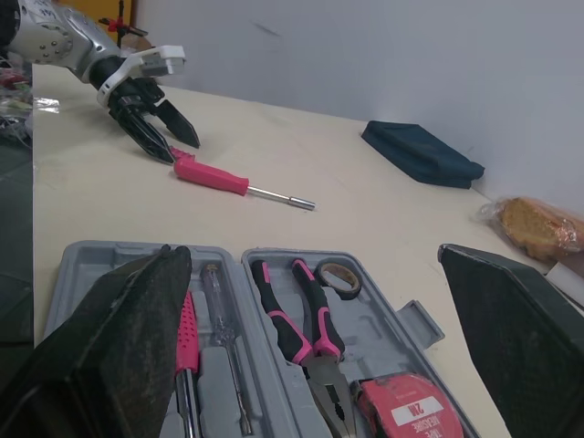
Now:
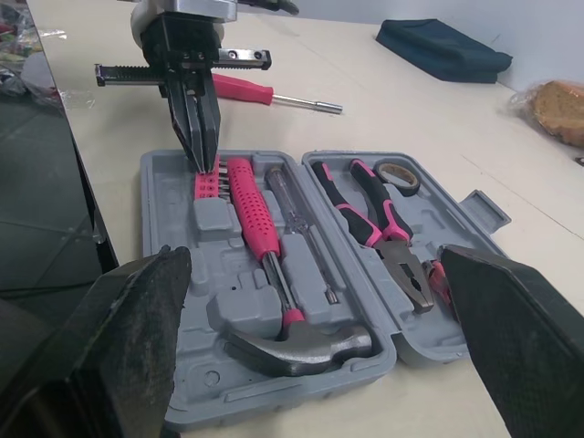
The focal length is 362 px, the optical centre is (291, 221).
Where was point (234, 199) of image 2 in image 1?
hidden
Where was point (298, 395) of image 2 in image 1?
out of view
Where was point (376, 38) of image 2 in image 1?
[362, 136]
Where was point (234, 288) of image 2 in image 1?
hidden
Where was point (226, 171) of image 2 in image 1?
hidden
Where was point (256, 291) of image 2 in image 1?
hidden
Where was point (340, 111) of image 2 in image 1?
[313, 208]
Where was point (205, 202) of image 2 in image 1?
hidden
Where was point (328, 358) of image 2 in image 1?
out of view
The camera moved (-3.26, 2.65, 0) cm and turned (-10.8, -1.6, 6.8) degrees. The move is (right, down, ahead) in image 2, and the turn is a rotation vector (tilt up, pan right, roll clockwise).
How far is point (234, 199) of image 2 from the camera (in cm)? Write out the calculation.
Same point in image 1: hidden, so can't triangulate
Estimated depth ≈ 26.4 cm
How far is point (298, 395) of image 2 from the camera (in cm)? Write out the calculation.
Same point in image 1: out of view, so can't triangulate
Estimated depth ≈ 16.7 cm
